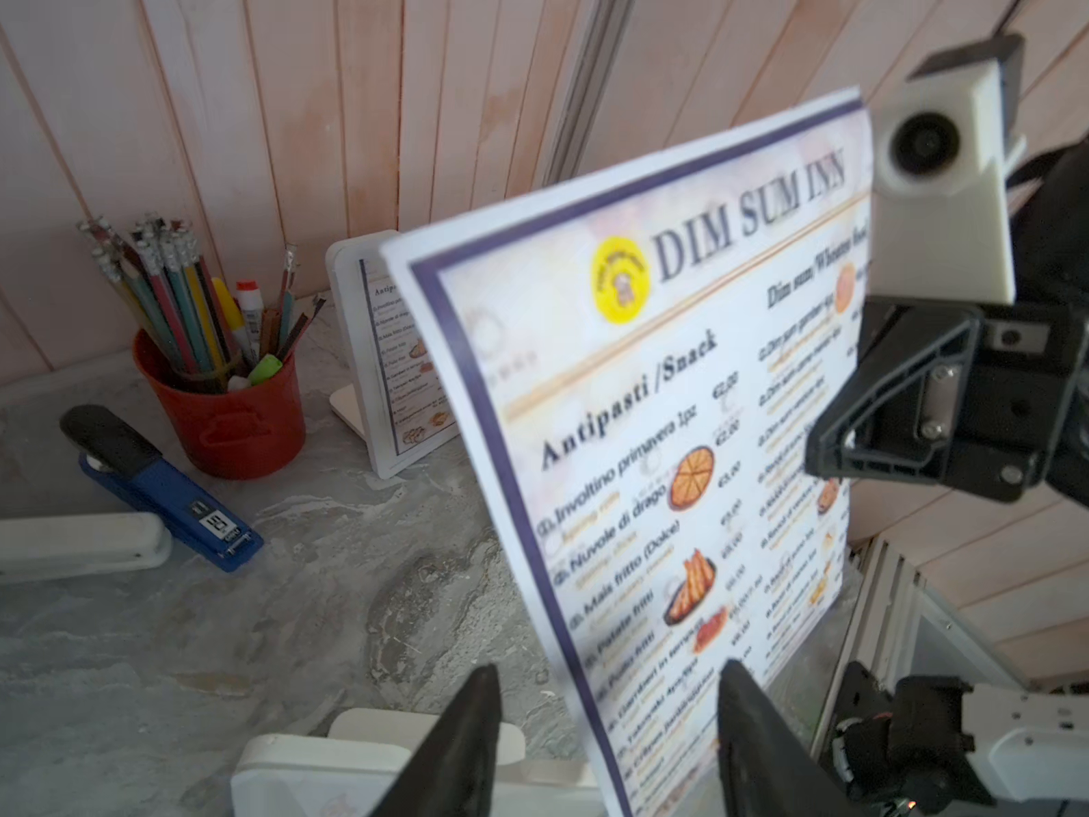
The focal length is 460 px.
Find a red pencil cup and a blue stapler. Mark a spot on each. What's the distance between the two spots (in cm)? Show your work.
Red pencil cup: pixel (238, 432), depth ≈ 34.8 cm
Blue stapler: pixel (124, 463), depth ≈ 32.9 cm
Gap in the image plane ≈ 7.0 cm
Depth gap = 34.8 − 32.9 = 1.9 cm
Total distance = √(gap in the image plane² + depth gap²) = √(7.0² + 1.9²) = 7.3 cm
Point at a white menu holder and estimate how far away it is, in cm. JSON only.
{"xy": [393, 406], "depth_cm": 40.5}
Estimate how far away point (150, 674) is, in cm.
31.4
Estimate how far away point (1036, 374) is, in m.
0.159
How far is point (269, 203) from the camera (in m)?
0.450
